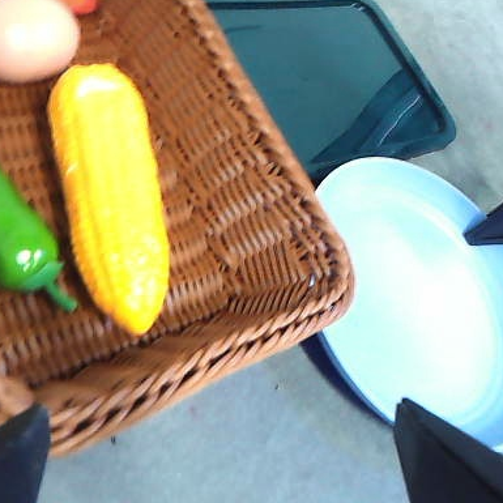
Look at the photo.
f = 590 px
the corn width (real) - 4.4cm
distance between the brown wicker basket at (261, 277) and the corn at (97, 105) - 12.2cm
the green pepper z distance from camera - 25.1cm
object length the corn - 13.5cm
